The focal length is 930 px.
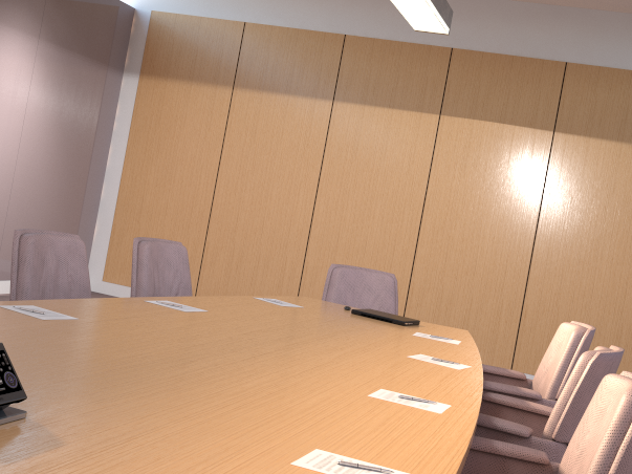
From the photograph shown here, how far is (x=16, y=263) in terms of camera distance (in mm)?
4185

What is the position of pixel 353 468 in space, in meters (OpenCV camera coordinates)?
(0.08, 0.49, 2.00)

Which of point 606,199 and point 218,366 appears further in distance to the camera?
point 606,199

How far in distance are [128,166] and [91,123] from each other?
62cm

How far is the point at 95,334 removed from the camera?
3081 mm

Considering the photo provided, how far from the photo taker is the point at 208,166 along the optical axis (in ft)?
31.4

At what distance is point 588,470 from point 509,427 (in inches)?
33.4

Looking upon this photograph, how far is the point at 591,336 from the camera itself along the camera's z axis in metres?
4.44

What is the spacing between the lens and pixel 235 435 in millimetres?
2104

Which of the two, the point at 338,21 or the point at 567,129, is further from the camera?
the point at 338,21

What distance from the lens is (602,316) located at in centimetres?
841

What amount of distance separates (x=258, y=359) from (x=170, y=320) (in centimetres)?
65

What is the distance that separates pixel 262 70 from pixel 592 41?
3.25 m

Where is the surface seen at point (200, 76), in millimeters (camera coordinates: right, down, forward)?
(-1196, -1672, 9635)

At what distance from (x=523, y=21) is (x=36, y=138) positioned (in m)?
4.69

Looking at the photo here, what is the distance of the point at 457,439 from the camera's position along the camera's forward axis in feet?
8.06

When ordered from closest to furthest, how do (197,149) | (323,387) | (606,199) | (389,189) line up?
(323,387) → (606,199) → (389,189) → (197,149)

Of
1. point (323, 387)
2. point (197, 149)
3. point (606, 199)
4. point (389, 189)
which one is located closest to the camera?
point (323, 387)

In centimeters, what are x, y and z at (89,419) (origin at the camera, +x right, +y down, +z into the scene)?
(-49, 39, 202)

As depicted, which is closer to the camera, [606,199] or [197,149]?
[606,199]

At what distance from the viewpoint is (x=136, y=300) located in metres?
4.09

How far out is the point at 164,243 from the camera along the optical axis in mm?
5321

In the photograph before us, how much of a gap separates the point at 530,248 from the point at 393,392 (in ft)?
19.4
